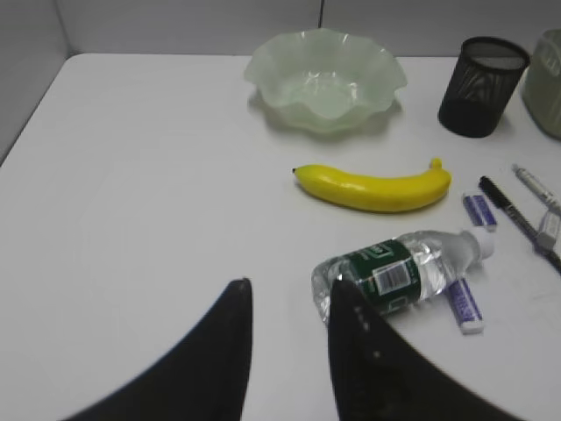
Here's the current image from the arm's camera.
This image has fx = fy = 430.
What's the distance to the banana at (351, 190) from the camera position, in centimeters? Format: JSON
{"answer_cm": 46.4}
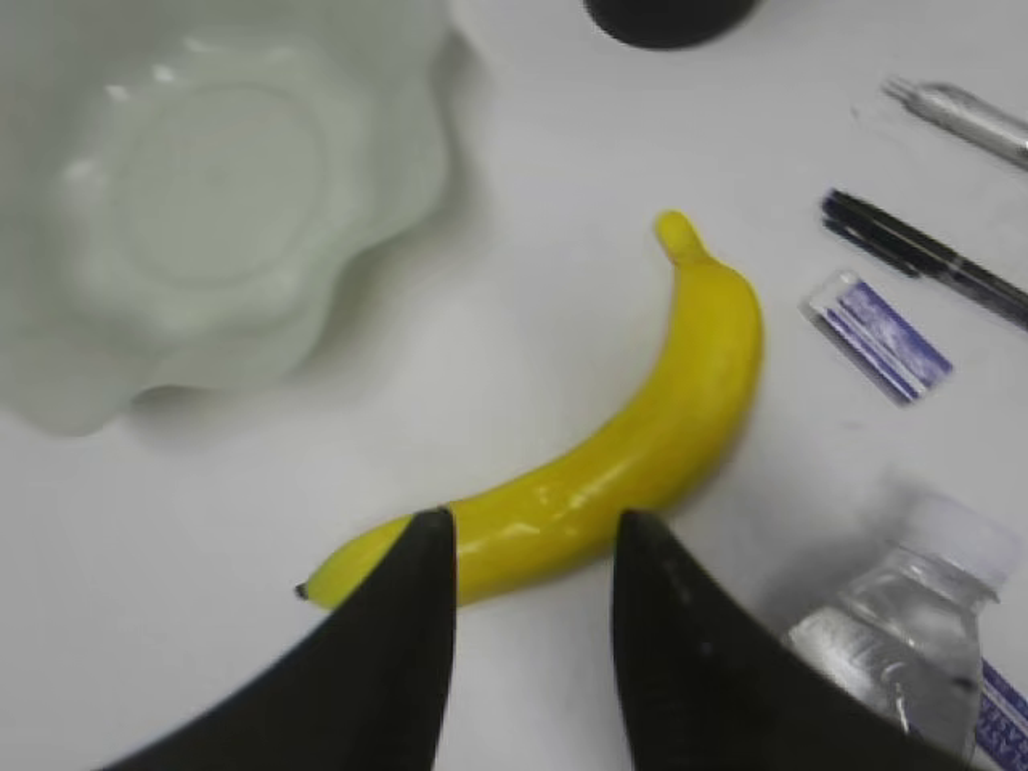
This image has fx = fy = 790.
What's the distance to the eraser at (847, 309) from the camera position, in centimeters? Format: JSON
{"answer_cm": 27.2}
